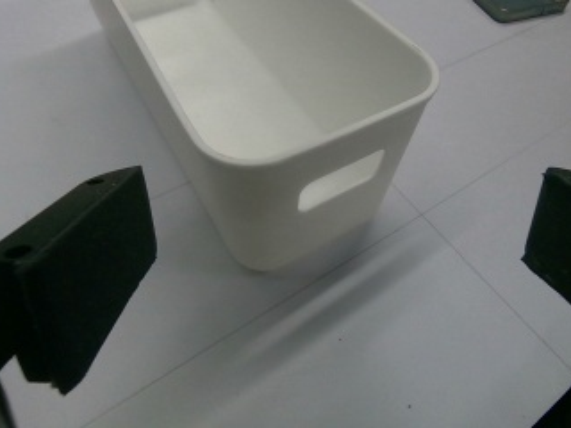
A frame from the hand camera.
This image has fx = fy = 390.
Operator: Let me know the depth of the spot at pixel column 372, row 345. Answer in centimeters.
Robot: 17.9 centimeters
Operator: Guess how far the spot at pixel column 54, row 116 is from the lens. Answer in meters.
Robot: 0.264 meters
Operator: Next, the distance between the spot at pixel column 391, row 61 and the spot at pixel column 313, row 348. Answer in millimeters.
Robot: 134 millimeters
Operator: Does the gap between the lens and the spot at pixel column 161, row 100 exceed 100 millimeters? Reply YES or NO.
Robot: YES
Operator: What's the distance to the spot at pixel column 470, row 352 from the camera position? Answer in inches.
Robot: 6.9 inches
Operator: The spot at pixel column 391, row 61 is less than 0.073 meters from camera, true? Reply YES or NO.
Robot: NO
